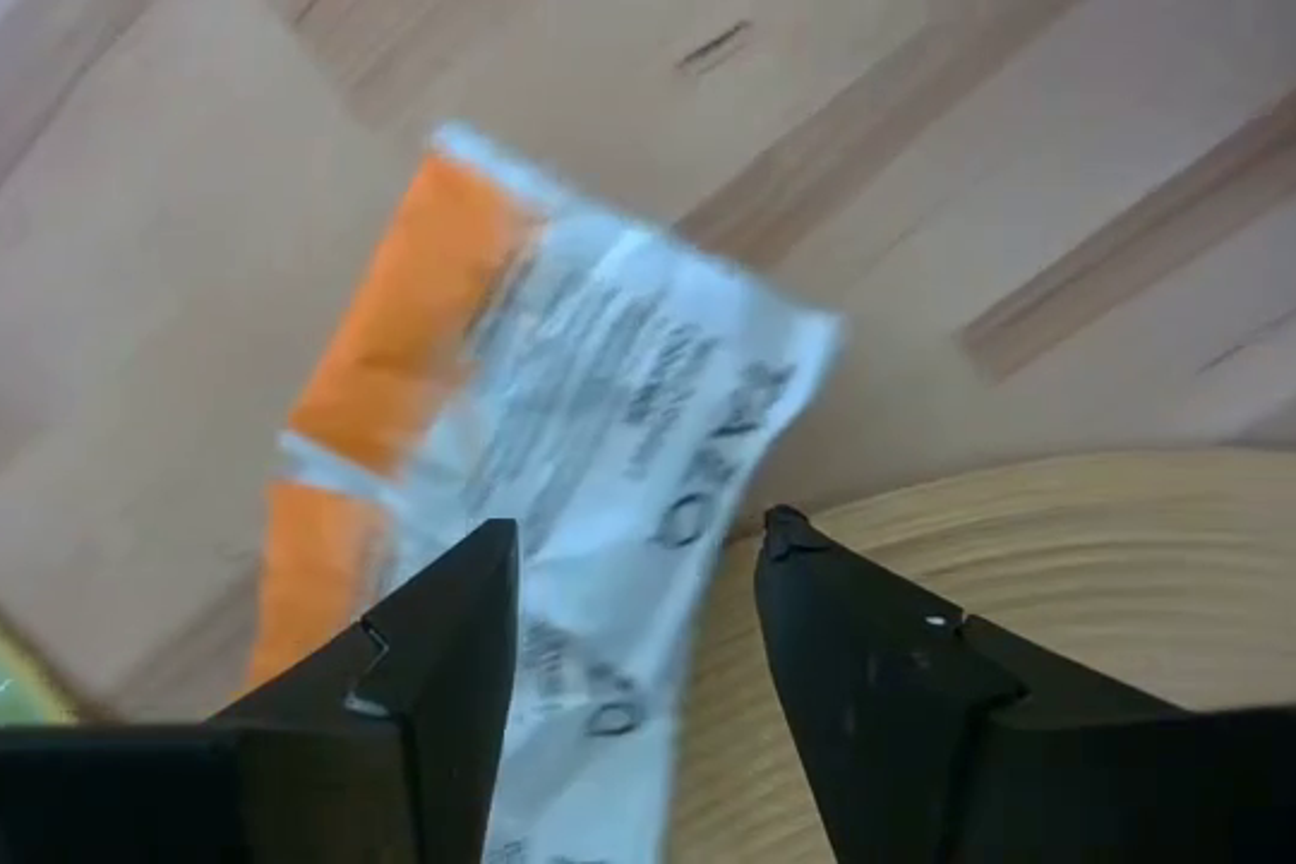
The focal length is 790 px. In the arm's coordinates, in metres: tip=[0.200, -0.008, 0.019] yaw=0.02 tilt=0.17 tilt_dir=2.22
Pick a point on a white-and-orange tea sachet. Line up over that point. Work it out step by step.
White-and-orange tea sachet: at (582, 507)
Where the gripper would land: (655, 510)
Error right in the picture ≈ -0.012 m
Error up in the picture ≈ 0.000 m
Picture right, in the arm's axes = (cos(yaw), sin(yaw)) = (cos(0.02), sin(0.02)) = (1.000, 0.020)
Picture up, in the arm's axes = (-sin(yaw), cos(yaw)) = (-0.020, 1.000)
Move = error right × picture right + error up × picture up = -0.012 × (1.000, 0.020) + 0.000 × (-0.020, 1.000) = (-0.012, 0.000) m
Goal = tip + move = (0.200, -0.008) + (-0.012, 0.000) = (0.188, -0.008) m
Length of the move = √((-0.012)² + 0.000²) = 0.012 m
Lined up before the move (within 0.02 m)? 0.012 < 0.02, so yes
